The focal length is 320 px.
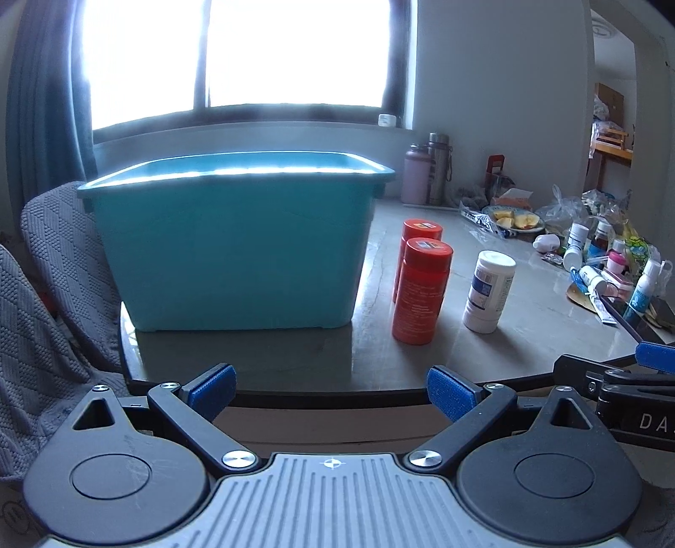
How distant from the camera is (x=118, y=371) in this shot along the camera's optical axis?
2.132 feet

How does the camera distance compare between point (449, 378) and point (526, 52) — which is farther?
point (526, 52)

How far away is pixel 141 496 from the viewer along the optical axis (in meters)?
0.043

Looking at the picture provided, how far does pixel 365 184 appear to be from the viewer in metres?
0.259

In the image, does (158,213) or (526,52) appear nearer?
(158,213)

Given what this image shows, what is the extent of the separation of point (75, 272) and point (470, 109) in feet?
4.246

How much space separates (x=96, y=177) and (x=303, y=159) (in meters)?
0.928

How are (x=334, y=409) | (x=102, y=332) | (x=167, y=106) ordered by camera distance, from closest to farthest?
(x=334, y=409)
(x=102, y=332)
(x=167, y=106)

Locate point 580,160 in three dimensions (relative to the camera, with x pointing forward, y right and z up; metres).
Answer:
(0.943, 1.026, 0.554)

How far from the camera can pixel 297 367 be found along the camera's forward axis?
293 millimetres

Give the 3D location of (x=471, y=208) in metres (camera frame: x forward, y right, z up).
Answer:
(0.901, 0.425, 0.262)

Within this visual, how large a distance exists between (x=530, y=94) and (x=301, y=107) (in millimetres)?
845

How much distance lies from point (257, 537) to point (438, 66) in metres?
1.140

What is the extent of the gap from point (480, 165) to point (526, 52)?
0.526 meters

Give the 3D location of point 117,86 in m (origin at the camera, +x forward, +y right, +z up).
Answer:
(0.847, -0.867, 0.829)

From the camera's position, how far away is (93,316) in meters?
0.667

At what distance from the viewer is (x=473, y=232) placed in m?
0.726

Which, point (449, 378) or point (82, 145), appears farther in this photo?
point (82, 145)

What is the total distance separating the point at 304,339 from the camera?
33.2cm

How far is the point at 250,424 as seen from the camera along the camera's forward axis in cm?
27.7

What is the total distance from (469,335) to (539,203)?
3.302 feet

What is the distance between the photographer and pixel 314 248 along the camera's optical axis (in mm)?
288

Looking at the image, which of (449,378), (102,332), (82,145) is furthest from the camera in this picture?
(82,145)
